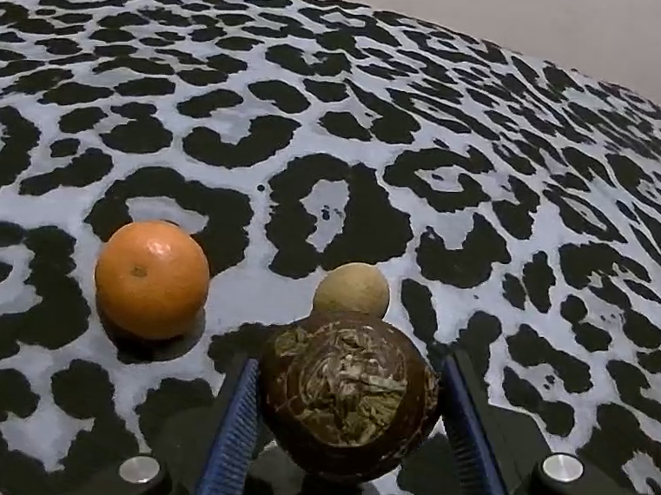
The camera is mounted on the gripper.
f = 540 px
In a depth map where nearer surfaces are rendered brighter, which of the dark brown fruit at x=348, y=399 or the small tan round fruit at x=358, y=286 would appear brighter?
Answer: the dark brown fruit
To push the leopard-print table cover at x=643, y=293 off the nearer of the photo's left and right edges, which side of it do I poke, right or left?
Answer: left
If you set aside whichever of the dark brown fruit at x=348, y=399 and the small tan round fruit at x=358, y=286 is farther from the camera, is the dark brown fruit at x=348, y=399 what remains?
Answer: yes
